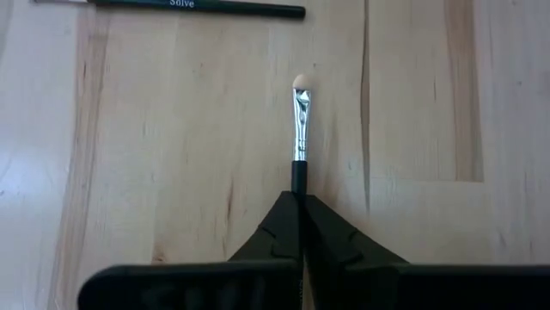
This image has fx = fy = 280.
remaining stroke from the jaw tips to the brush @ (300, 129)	15 millimeters
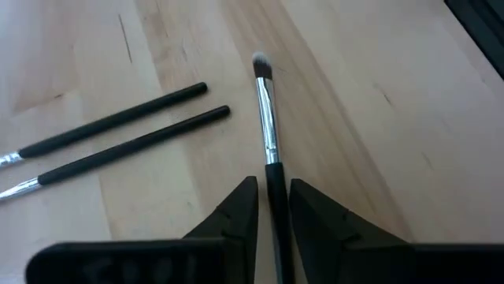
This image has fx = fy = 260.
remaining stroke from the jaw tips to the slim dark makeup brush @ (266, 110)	19 millimeters
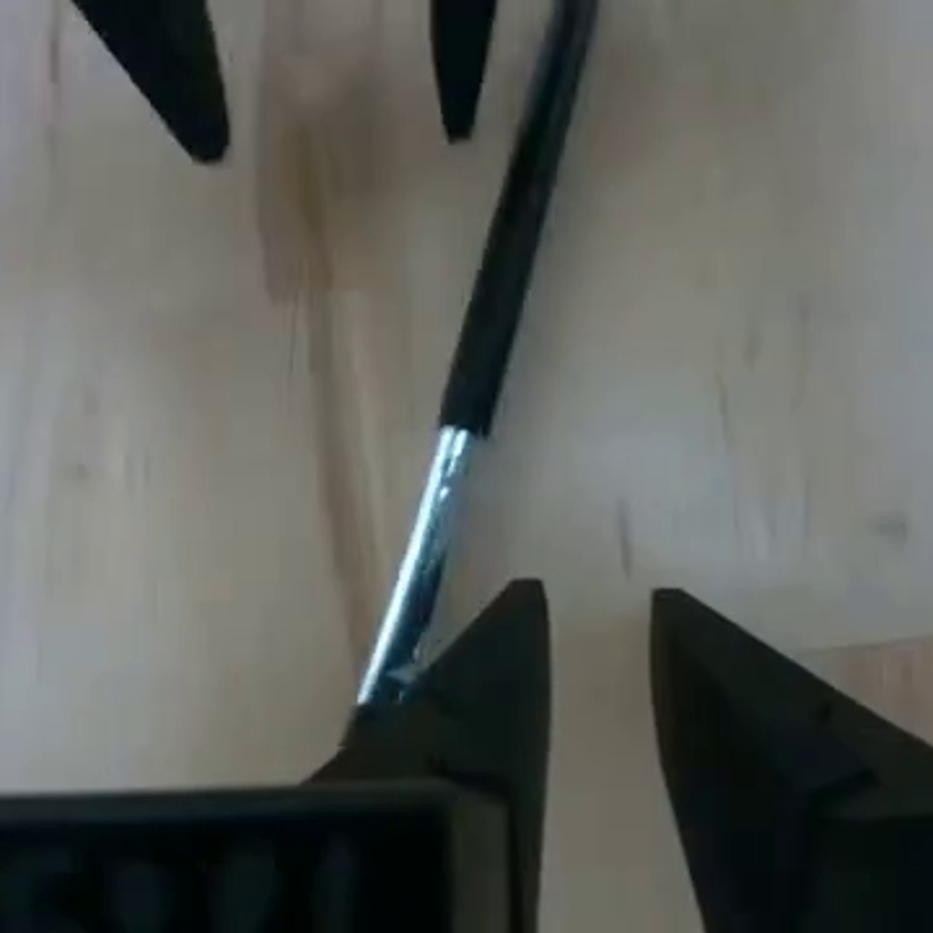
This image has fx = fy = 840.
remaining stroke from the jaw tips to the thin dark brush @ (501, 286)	35 millimeters
